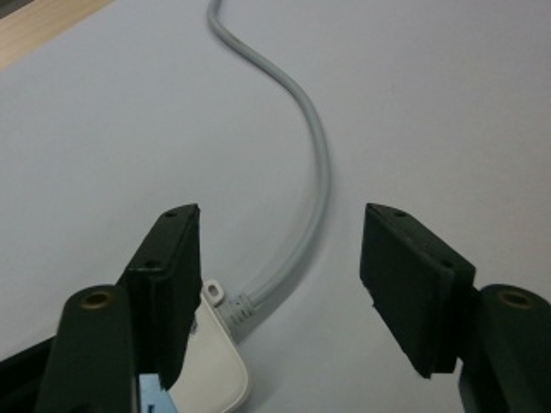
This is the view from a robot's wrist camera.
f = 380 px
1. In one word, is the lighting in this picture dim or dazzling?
Dim
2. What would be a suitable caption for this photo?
Gripper over a power strip and cord
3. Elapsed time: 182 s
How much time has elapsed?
182 seconds have elapsed.
4. Which one is deeper in the image, the spot at pixel (119, 110) or the spot at pixel (548, 346)?
spot at pixel (119, 110)
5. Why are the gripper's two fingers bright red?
They aren't red; they're black.
